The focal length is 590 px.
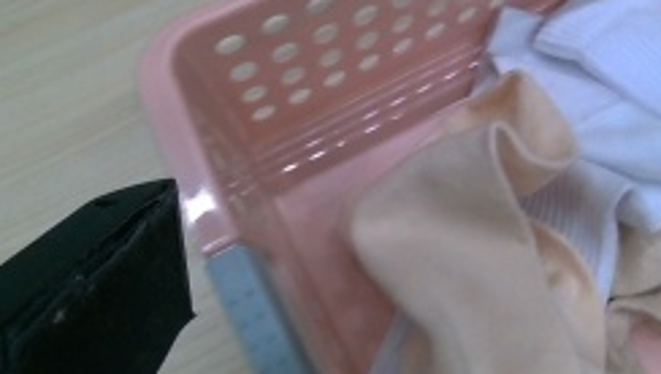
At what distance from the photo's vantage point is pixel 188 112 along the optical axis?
0.540ft

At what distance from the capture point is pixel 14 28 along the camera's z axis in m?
0.276

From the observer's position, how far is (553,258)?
0.197 metres

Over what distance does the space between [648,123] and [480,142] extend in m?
0.078

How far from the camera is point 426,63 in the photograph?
0.801 feet

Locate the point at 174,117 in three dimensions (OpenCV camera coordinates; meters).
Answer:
(-0.040, -0.018, 0.162)

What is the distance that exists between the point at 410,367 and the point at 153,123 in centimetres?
10.2

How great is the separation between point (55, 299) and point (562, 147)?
152 millimetres

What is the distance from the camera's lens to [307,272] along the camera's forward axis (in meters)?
0.227

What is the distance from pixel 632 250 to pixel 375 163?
10.3cm

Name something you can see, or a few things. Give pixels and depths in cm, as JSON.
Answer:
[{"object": "pink perforated basket", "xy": [291, 90], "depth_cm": 22.0}]

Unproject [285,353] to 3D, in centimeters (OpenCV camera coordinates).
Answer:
(-1.0, 3.9, 14.3)

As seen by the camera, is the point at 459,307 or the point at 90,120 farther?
the point at 90,120

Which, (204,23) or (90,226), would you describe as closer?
(90,226)

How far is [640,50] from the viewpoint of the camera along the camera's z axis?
21.4 centimetres

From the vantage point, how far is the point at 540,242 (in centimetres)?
19.9

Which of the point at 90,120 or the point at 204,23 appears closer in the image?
the point at 204,23

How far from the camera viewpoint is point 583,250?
193mm
